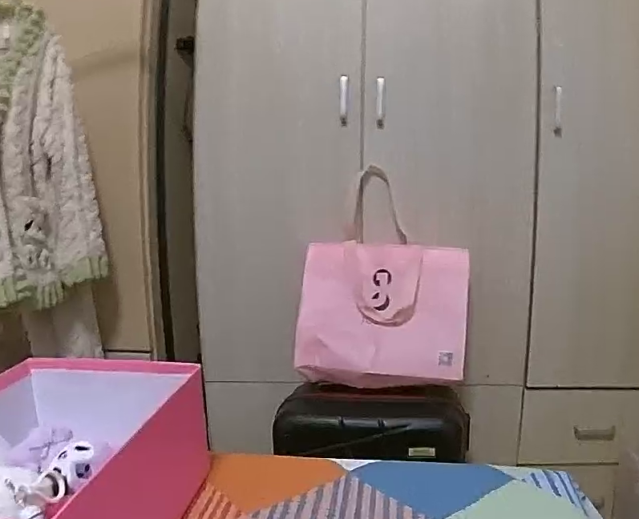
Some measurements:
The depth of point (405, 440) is 40.1 inches.
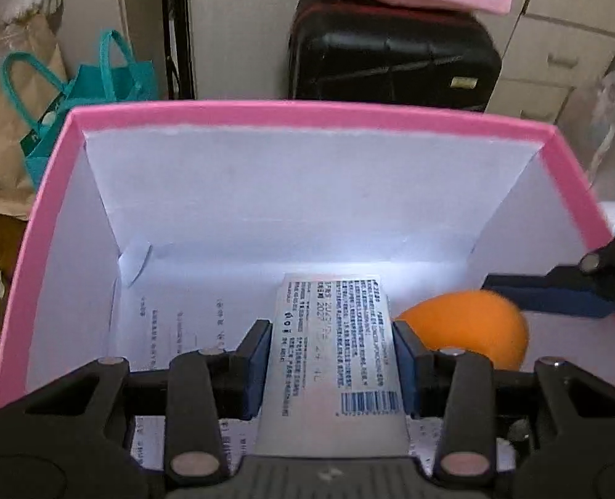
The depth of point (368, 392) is 4.8 inches.
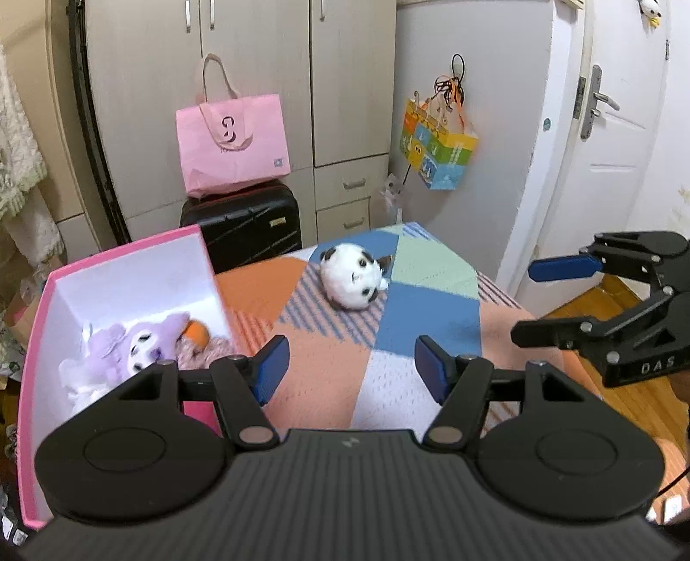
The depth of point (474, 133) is 32.5 inches.
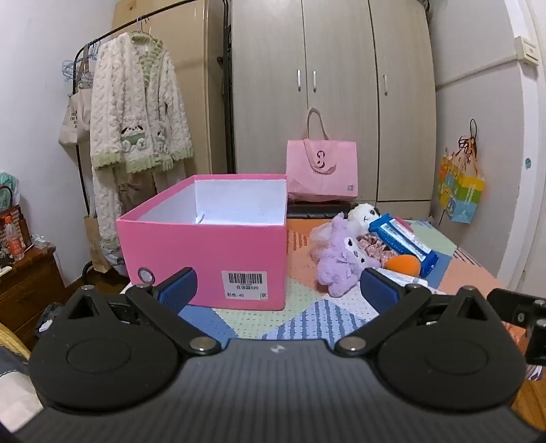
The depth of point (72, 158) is 45.1 inches.
